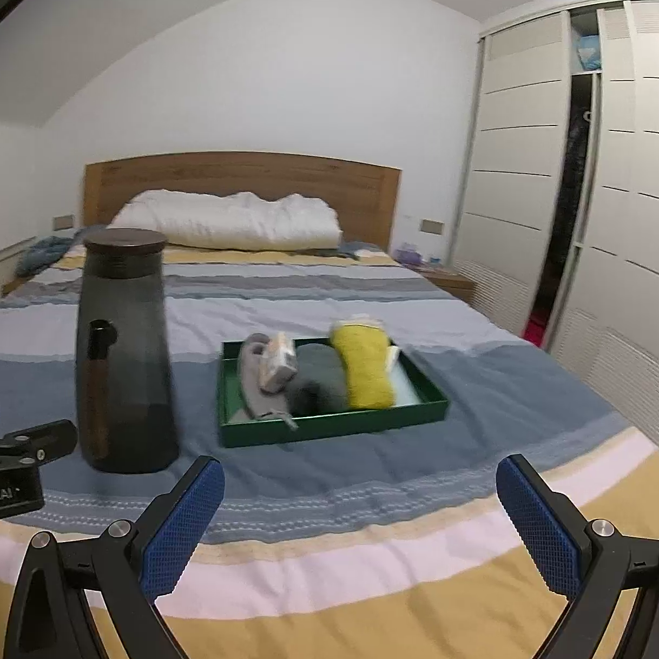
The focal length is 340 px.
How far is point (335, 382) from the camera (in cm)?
48.9
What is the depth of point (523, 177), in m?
1.491
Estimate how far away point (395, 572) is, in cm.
25.9
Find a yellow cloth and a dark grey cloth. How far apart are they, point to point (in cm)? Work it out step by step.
Yellow cloth: at (362, 344), depth ~ 53.7 cm
Dark grey cloth: at (317, 388), depth ~ 47.2 cm
Difference across the image ~ 9.2 cm
Depth difference = 53.7 - 47.2 = 6.5 cm
Straight-line distance = sqrt(difference across the image**2 + depth difference**2) = sqrt(9.2**2 + 6.5**2) = 11.3 cm
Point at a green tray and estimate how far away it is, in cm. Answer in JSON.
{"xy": [254, 432], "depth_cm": 37.4}
